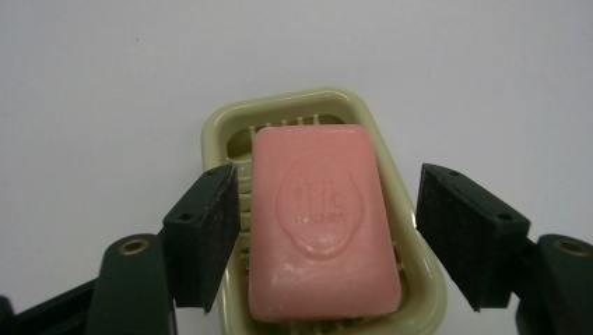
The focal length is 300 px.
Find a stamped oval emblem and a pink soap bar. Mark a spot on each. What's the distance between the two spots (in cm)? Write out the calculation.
Stamped oval emblem: at (319, 205), depth ≈ 11.5 cm
Pink soap bar: at (323, 275), depth ≈ 10.4 cm
Gap in the image plane ≈ 2.3 cm
Depth gap = 11.5 - 10.4 = 1.1 cm
Distance = sqrt(gap in the image plane^2 + depth gap^2) = sqrt(2.3^2 + 1.1^2) = 2.5 cm
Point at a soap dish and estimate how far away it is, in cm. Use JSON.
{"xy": [322, 106], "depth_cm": 16.4}
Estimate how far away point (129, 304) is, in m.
0.050
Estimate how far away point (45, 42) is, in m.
0.227
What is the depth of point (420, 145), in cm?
18.2
